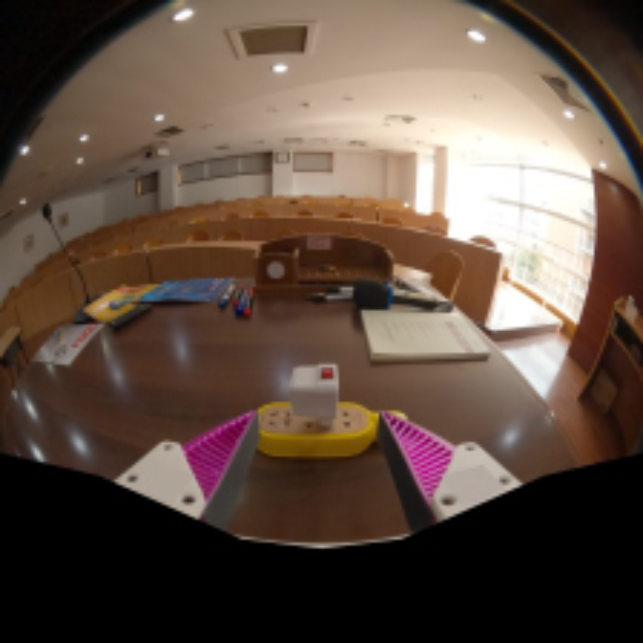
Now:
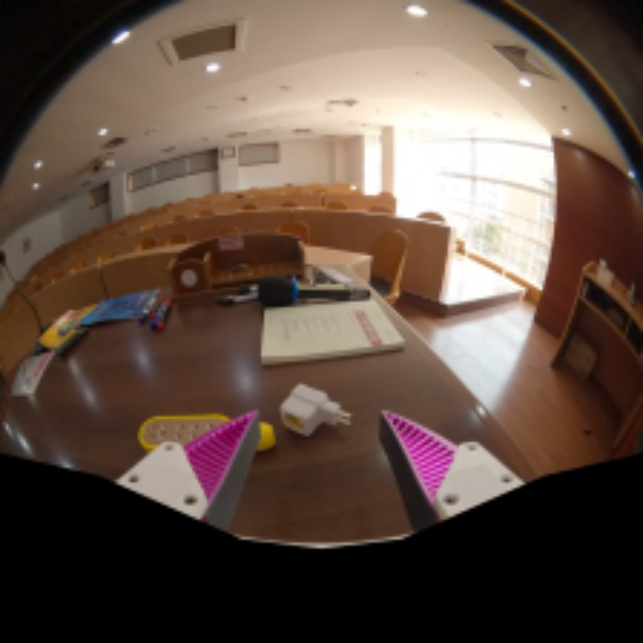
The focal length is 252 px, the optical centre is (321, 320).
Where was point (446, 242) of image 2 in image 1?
[497, 268]
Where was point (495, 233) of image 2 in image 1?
[536, 263]
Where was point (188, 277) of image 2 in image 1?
[274, 269]
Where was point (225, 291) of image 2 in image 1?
[311, 288]
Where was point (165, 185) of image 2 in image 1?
[215, 182]
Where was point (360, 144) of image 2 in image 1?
[413, 162]
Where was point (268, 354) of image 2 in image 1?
[378, 351]
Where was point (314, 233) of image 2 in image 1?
hidden
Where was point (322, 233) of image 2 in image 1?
hidden
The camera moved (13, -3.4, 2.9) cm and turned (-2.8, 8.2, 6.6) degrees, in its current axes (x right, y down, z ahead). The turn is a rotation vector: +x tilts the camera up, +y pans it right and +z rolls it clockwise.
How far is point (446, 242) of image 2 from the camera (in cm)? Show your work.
Match in image 1: (497, 268)
Lens distortion: too large to triangulate
Estimated depth ≈ 214.2 cm
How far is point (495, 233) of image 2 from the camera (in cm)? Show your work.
Match in image 1: (536, 263)
Lens distortion: too large to triangulate
Estimated depth ≈ 347.9 cm
